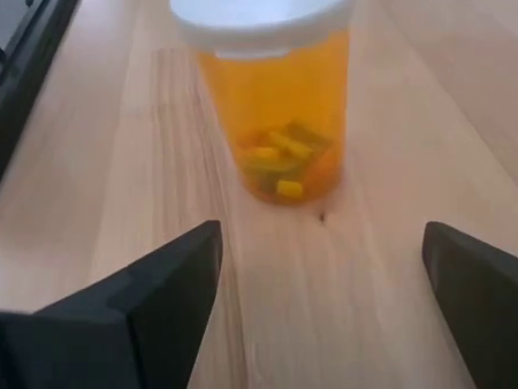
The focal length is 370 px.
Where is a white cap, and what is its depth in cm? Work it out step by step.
Location: (241, 13)
Endpoints: (174, 13), (350, 13)
Span in pixels = 350 - 174 = 176 px
Real span ≈ 4.0 cm
Distance = focal length * real span / span in pixels = 370 * 4.0 / 176 = 8.4 cm
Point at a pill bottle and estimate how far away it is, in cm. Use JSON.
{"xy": [261, 22], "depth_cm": 7.8}
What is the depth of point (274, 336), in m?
0.096
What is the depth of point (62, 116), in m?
0.170
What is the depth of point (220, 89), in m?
0.092
